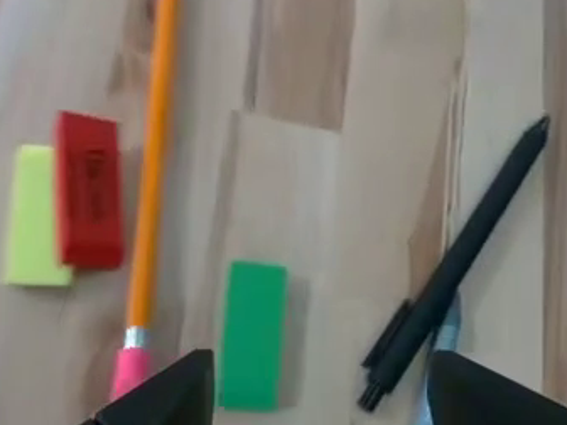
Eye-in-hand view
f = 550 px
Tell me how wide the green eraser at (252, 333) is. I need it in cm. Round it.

2cm.

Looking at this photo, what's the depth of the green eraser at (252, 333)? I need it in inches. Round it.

7in.

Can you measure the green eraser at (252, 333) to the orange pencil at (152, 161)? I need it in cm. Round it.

7cm.

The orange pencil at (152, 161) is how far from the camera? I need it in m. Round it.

0.19m.

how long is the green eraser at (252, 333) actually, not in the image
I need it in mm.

51mm.

